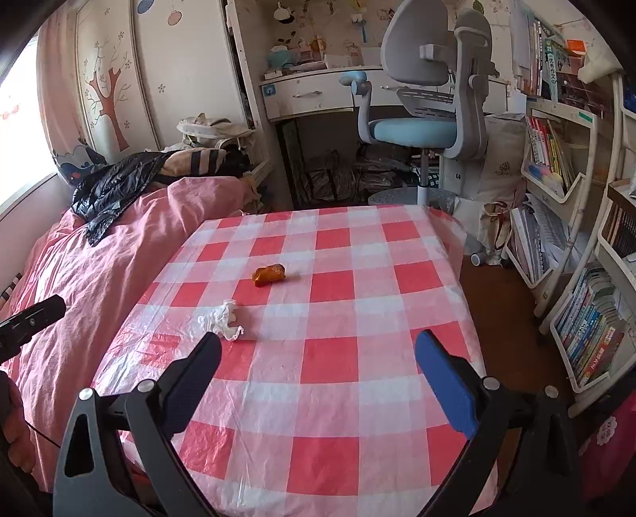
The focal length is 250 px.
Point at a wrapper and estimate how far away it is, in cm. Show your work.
Location: (270, 275)
Edges: (252, 278), (285, 270)
Size in the image = sqrt((285 - 252)^2 + (278 - 270)^2) = 34 px
Physical size ≈ 4.8 cm
Depth = focal length * physical size / size in the image = 250 * 4.8 / 34 = 35.3 cm
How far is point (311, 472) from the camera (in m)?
0.144
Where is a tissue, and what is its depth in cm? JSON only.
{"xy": [221, 320], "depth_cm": 27.0}
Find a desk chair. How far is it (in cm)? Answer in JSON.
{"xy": [429, 100], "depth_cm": 51.4}
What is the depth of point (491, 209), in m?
0.712
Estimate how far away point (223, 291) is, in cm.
33.8
